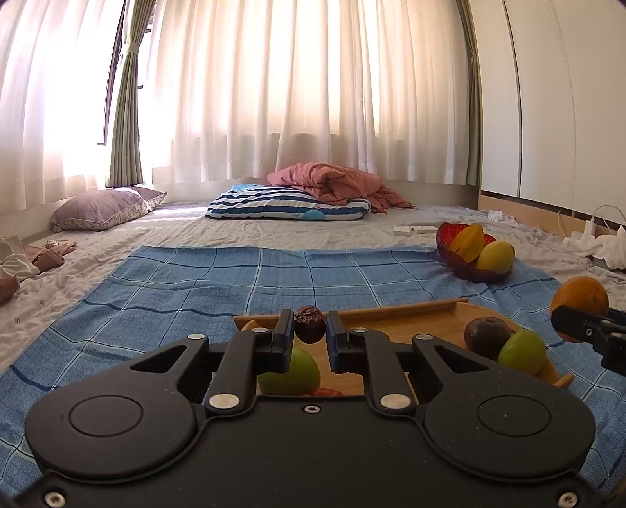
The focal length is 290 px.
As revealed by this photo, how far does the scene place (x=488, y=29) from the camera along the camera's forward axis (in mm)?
1202

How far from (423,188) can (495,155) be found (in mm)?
538

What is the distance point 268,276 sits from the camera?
0.569 meters

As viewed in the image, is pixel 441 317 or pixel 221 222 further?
pixel 221 222

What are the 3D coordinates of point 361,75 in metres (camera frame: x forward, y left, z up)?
(1.559, -0.304, 1.051)

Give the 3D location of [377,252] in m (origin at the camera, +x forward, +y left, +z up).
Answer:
(0.716, -0.162, -0.014)

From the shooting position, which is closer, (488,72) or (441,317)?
(441,317)

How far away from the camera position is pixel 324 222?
3.797 ft

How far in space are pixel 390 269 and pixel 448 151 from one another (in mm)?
1512

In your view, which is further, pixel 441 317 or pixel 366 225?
pixel 366 225

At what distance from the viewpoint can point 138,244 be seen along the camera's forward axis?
0.807 metres

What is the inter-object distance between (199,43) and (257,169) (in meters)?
0.916

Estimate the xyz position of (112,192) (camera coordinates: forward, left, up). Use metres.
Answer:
(1.162, 0.970, 0.262)

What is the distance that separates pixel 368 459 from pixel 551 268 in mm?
879

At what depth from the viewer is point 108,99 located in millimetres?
1330

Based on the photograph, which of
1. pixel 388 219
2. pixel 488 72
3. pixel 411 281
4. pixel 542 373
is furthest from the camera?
pixel 488 72

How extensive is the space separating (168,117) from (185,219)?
767 mm

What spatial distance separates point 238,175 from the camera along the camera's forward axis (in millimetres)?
1648

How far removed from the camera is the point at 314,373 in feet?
0.807

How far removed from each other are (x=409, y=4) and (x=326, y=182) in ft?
5.217

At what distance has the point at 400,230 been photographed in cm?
101.9

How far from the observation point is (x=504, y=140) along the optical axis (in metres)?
1.354

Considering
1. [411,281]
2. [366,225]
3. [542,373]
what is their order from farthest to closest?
[366,225] > [411,281] > [542,373]
